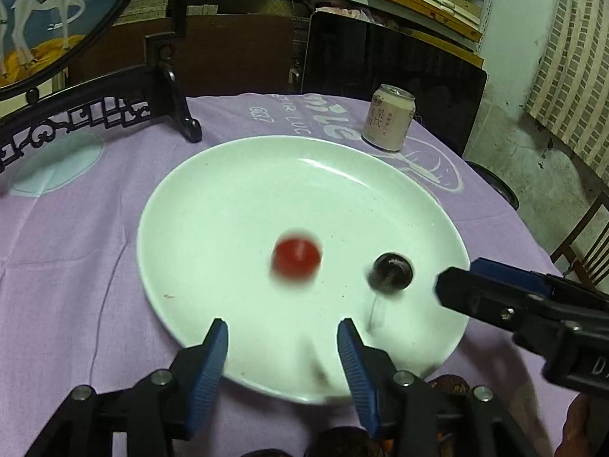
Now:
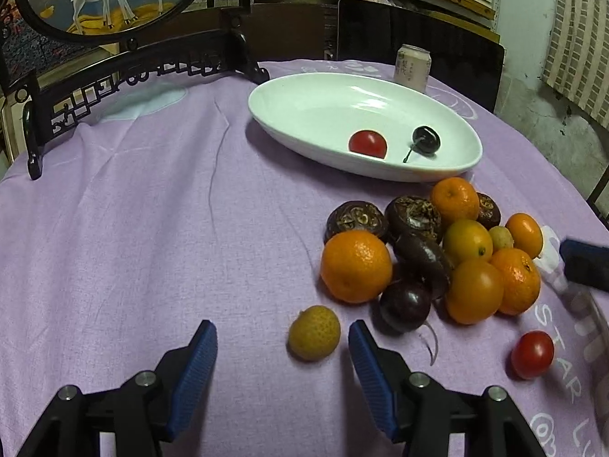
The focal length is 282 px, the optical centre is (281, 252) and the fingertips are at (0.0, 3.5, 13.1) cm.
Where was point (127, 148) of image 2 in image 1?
[18, 263]
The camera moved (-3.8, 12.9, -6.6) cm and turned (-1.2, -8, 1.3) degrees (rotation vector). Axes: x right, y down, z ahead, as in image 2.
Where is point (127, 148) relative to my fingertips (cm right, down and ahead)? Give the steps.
Same point in image 1: (18, 263)
Lens distortion: too large to triangulate
Depth ≈ 26.8 cm
Right of the camera ≈ -17.4 cm
Down from the camera ≈ -11.8 cm
From the fingertips = (right, down, depth) - fingertips = (-17.4, -11.8, 26.8) - (0.0, 3.5, 13.1) = (-17.4, -15.3, 13.7) cm
Between the fingers? no
